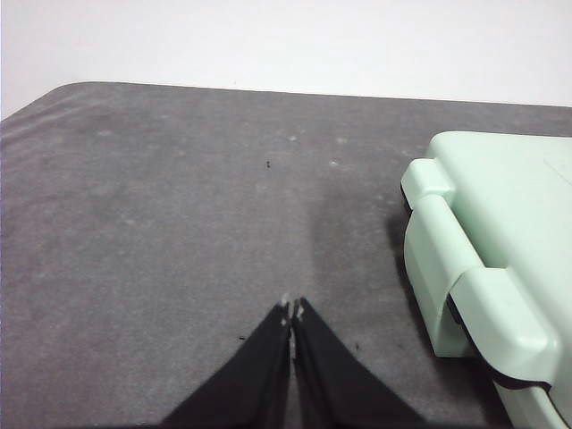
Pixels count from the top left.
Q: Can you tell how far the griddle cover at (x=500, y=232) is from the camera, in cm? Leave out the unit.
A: 22.1
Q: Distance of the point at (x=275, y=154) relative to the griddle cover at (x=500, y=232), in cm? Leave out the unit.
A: 30.5
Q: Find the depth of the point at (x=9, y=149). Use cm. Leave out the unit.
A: 45.0
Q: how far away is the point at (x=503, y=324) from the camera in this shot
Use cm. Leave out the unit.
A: 17.6
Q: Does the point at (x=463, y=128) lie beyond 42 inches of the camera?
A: No
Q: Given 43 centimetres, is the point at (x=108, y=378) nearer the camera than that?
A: Yes
